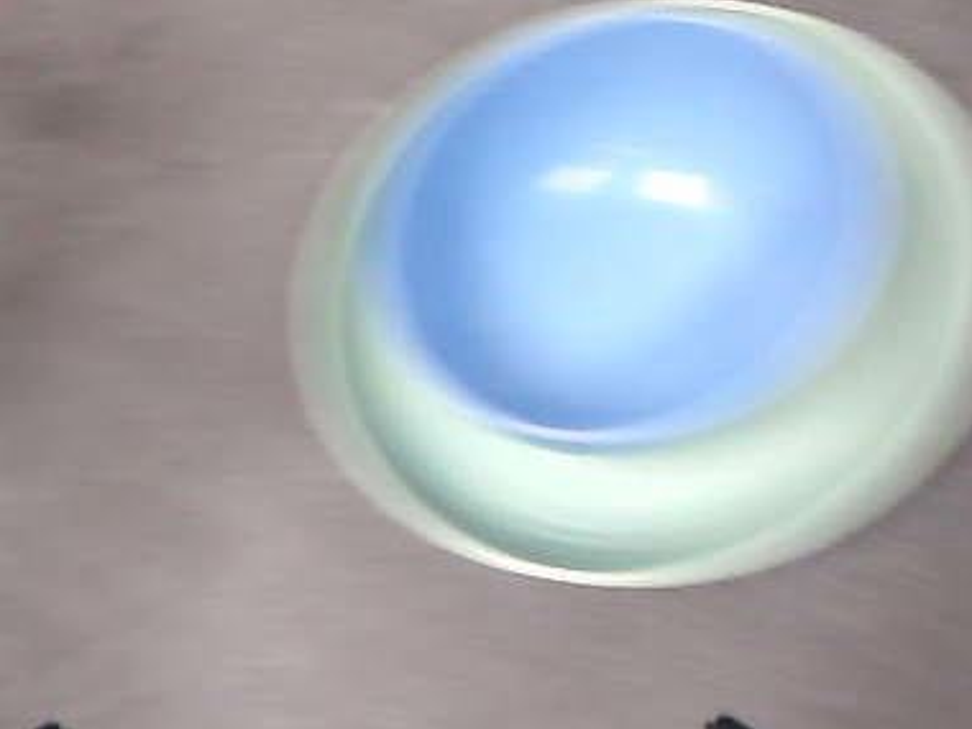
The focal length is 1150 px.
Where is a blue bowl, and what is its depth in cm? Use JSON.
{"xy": [630, 228], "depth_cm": 37.9}
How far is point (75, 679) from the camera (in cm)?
37.0
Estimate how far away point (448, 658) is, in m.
0.345
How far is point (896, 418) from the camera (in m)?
0.327
